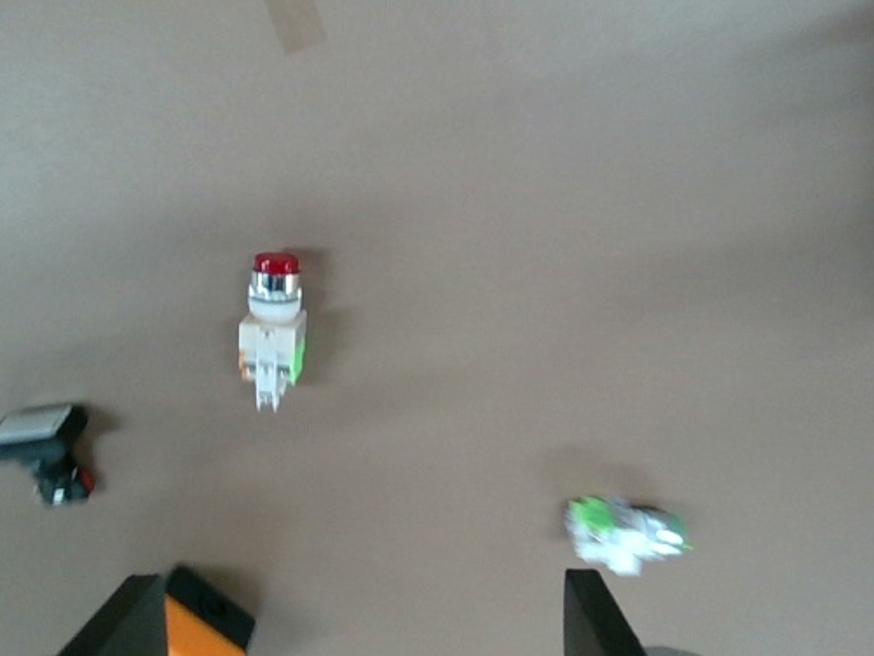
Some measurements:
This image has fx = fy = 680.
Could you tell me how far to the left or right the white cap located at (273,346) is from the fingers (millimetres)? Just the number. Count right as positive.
-64
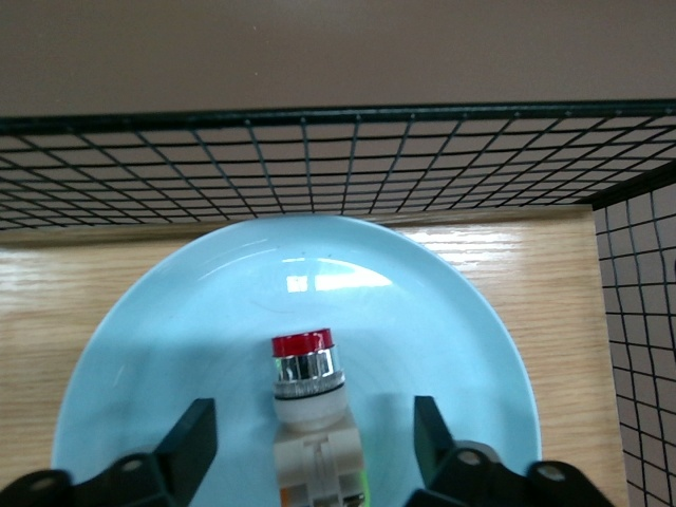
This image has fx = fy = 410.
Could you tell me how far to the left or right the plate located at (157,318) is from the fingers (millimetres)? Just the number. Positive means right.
-66
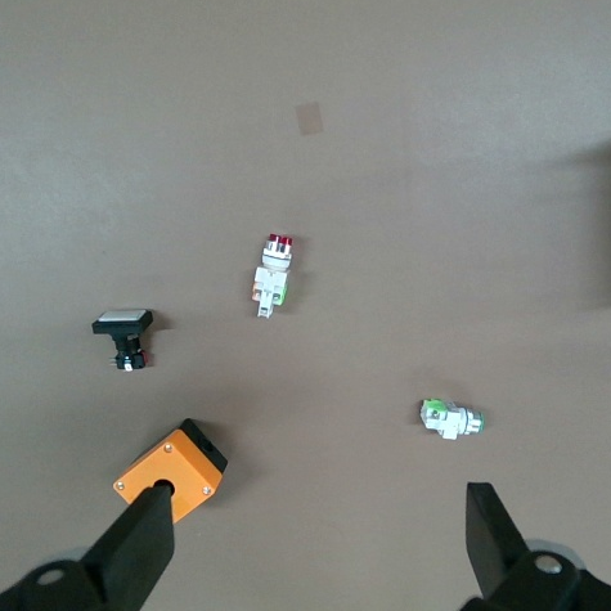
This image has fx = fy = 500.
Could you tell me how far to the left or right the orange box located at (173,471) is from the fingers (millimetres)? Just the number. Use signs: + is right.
-171
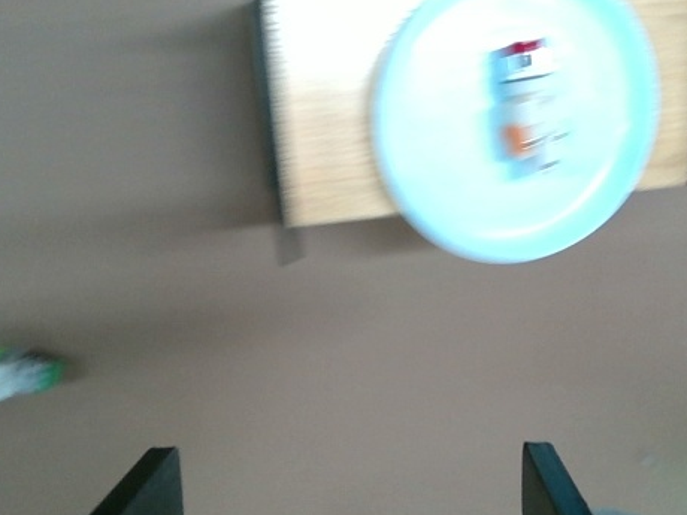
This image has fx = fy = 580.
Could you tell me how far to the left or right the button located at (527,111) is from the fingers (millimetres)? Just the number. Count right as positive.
93
